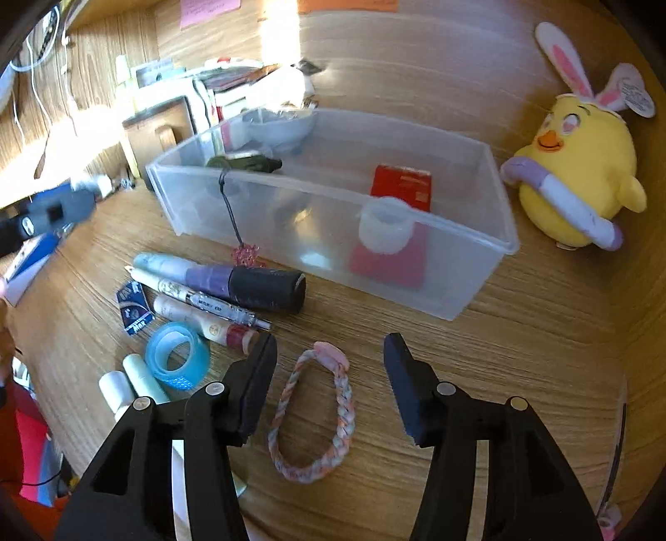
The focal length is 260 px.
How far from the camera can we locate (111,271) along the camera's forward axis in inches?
7.46

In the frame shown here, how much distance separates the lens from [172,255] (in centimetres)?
20.0

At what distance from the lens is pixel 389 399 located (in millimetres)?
125

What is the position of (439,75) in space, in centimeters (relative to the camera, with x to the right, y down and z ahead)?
(14.3, -25.8, 23.2)

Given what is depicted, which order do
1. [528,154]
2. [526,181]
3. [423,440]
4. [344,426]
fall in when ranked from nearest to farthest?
[423,440]
[344,426]
[526,181]
[528,154]

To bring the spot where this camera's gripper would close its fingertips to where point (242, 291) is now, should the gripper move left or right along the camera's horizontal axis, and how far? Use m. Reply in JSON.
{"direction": "left", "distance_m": 0.053}

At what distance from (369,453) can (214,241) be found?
19.7 centimetres

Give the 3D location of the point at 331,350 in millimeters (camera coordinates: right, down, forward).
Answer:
(2, 41, 137)

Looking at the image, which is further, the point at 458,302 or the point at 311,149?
the point at 311,149

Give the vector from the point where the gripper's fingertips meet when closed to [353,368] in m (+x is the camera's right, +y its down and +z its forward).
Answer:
(0.013, 0.016, 0.009)

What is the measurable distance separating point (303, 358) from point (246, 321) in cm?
4.0

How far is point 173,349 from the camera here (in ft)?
0.457

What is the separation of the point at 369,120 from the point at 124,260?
0.281m

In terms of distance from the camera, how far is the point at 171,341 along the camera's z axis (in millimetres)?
136

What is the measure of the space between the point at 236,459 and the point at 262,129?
1.061ft

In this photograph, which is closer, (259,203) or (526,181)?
(259,203)

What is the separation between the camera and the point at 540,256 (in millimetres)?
192

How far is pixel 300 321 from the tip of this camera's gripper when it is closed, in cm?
3.5

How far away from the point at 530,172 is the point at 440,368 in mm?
192

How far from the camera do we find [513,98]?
20.5 cm

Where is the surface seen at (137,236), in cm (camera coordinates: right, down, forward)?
(-20.7, -4.2, 22.1)

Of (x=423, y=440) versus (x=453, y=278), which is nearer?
(x=423, y=440)

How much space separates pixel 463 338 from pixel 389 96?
317 millimetres

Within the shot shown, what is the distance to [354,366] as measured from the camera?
0.138 metres

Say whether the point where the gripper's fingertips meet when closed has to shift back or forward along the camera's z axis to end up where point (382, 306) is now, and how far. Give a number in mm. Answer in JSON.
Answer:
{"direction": "forward", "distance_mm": 35}

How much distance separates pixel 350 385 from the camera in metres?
0.131

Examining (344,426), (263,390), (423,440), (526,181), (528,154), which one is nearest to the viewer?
(423,440)
